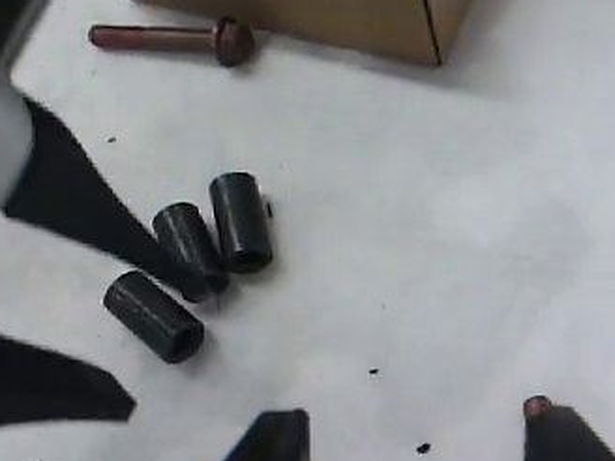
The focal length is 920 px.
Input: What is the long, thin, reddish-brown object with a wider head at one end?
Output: It is a bolt with a flanged head.
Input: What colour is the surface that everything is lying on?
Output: White
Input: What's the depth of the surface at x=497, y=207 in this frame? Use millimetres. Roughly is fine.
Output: 325
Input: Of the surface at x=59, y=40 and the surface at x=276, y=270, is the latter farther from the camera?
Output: no
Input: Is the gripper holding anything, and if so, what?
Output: Nothing that can be seen
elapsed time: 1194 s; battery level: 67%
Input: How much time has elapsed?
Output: 1194 s
